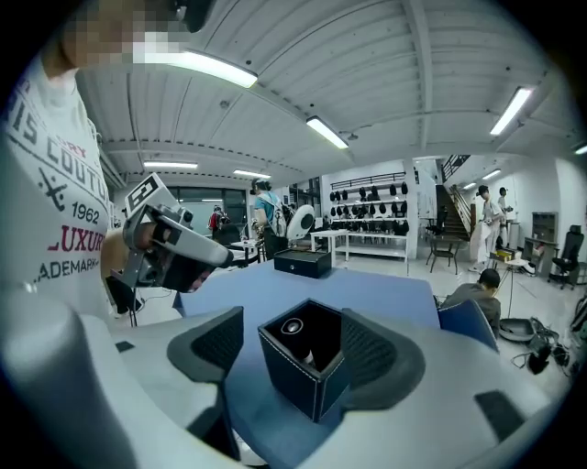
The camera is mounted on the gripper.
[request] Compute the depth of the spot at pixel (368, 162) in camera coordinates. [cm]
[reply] ~327.1 centimetres
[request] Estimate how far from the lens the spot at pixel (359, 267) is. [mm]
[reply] ~2803 millimetres
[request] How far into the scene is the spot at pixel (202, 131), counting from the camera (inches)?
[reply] ~73.2 inches
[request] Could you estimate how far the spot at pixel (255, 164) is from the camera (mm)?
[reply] ~3359 millimetres
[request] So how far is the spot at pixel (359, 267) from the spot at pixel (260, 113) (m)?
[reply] ~3.445 metres
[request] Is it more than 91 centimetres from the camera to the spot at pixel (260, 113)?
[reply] yep
